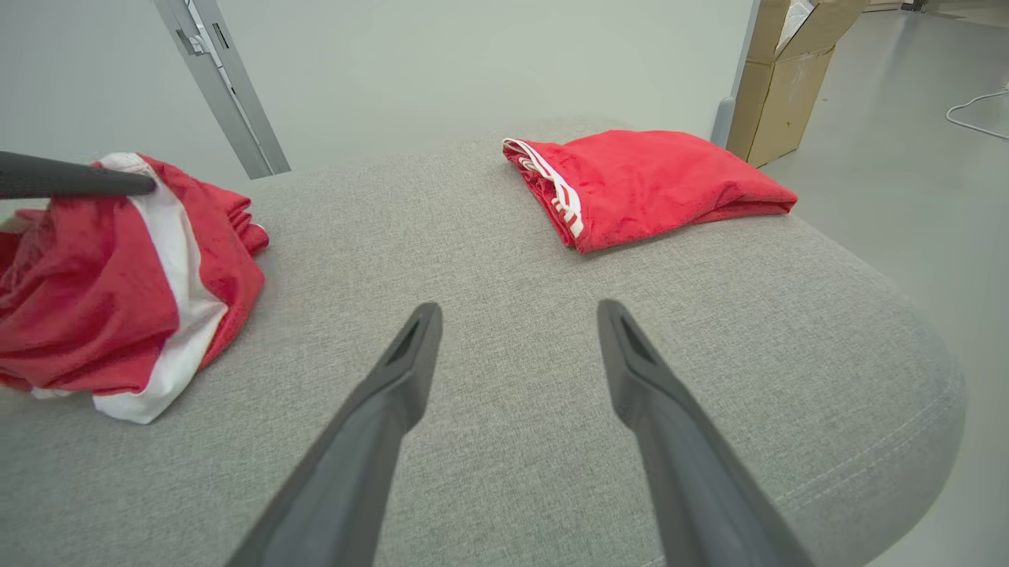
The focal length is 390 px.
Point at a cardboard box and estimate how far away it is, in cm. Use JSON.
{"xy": [786, 69], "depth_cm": 94.9}
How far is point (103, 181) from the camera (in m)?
0.20
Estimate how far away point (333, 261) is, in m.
0.29
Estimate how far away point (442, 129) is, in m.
0.76
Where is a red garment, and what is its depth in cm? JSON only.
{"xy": [131, 276], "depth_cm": 19.8}
